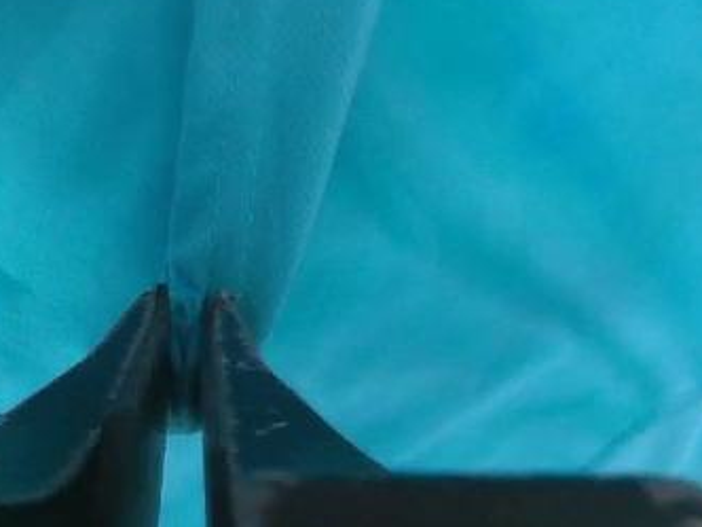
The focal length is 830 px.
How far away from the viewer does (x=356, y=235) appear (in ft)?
0.70

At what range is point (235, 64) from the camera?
6.46 inches

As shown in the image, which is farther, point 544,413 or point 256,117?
point 544,413

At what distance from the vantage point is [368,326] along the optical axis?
0.749ft

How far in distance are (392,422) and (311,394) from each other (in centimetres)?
2.9

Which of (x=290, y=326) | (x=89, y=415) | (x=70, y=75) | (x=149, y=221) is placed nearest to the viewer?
(x=89, y=415)

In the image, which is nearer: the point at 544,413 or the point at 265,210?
the point at 265,210

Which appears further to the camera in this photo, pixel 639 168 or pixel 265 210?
pixel 639 168

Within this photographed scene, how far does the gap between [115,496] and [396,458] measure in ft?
0.66

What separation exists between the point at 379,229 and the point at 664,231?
0.289ft

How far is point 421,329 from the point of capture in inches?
9.25

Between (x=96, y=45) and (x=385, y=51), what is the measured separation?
0.07 m

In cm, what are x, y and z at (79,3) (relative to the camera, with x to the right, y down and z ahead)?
(-5.5, -5.3, 15.9)

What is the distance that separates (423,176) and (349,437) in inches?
3.21

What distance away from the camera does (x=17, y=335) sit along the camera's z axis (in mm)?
190

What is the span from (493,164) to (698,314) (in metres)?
0.10

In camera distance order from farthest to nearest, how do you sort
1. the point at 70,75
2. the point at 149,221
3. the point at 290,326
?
the point at 290,326, the point at 149,221, the point at 70,75

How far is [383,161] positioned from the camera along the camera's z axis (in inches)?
8.08

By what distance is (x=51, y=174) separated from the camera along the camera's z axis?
175mm

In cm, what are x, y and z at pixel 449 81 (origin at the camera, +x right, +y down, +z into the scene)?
(2.3, -4.3, 20.1)

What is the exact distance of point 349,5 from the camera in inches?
6.56

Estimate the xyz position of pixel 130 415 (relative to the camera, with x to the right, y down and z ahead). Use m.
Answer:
(-0.024, 0.017, 0.089)

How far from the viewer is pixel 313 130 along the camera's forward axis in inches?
6.79
